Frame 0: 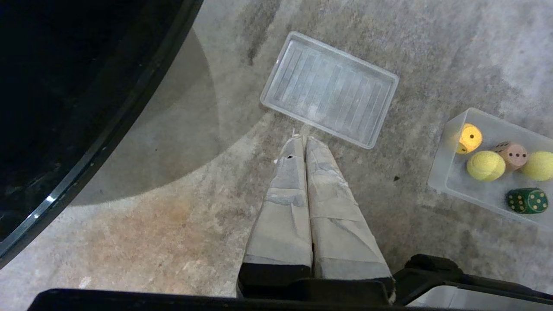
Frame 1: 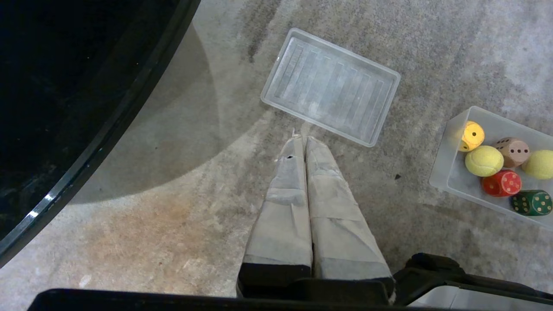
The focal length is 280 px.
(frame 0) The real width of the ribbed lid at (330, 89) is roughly 187 millimeters.
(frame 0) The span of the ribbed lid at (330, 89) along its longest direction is 279 millimeters.
